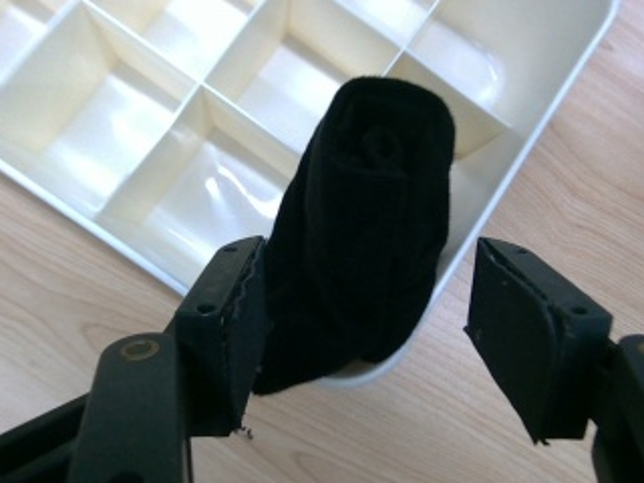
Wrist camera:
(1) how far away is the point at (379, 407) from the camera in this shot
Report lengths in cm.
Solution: About 21.7 centimeters
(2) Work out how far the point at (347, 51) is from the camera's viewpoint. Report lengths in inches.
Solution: About 8.2 inches
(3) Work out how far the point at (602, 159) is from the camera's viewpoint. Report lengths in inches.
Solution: About 9.6 inches
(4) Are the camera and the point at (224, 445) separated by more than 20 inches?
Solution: Nope
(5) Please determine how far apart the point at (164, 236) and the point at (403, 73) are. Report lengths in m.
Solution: About 0.133 meters
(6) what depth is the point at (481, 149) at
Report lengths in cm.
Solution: About 20.5 centimeters
